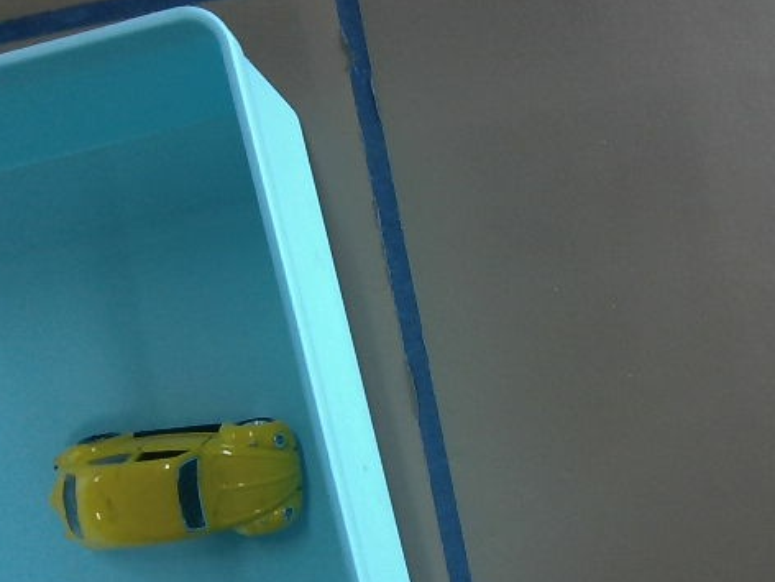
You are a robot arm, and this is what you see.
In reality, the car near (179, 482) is 5.0 centimeters wide.
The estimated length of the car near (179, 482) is 10.5 centimeters.
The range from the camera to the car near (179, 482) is 31.7 centimeters.
